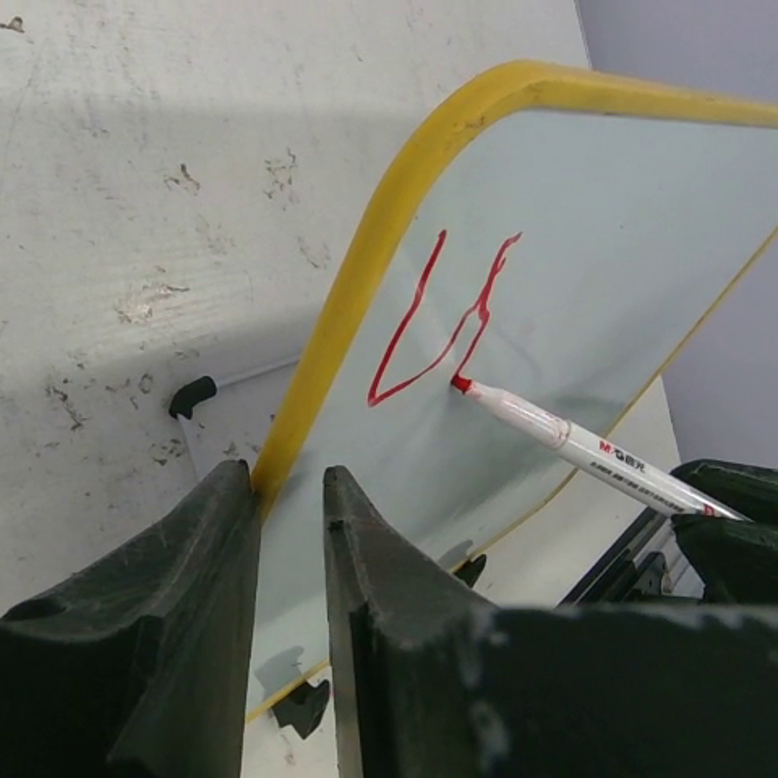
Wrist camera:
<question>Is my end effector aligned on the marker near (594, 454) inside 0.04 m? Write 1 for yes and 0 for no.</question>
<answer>0</answer>
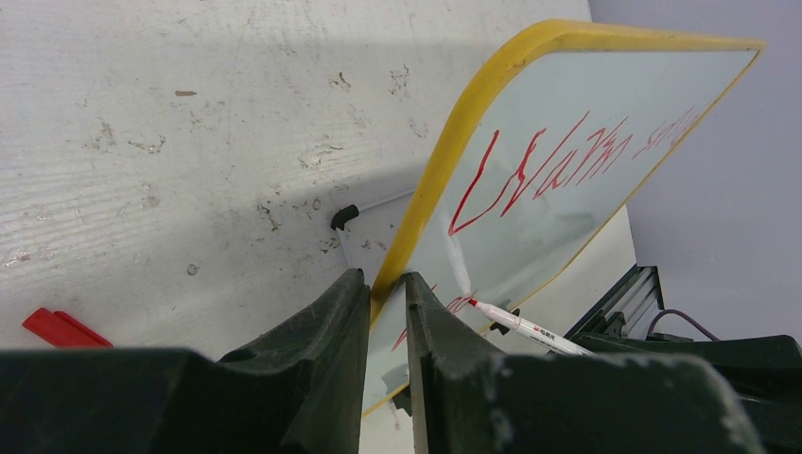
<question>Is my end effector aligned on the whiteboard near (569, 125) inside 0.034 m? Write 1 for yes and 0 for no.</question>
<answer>0</answer>
